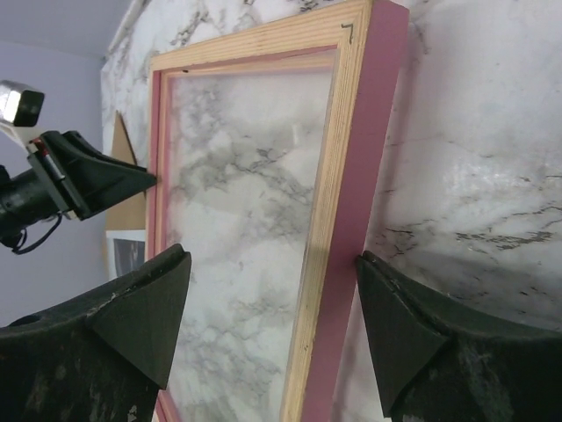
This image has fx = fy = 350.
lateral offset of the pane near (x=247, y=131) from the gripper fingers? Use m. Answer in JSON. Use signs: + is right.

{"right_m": -0.021}

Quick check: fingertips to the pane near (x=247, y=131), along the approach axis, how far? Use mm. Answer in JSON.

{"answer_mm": 130}

